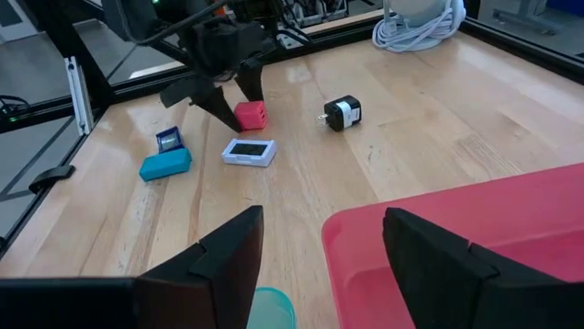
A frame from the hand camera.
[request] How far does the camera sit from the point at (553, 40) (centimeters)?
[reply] Maybe 212.9 cm.
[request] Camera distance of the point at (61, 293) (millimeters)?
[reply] It's about 34 mm away.
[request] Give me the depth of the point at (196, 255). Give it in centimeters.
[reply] 6.7 cm, roughly.
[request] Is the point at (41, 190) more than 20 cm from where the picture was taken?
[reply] yes
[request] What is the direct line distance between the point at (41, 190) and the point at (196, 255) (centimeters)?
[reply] They're about 49.1 cm apart.
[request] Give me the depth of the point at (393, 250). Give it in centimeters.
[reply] 9.5 cm, roughly.
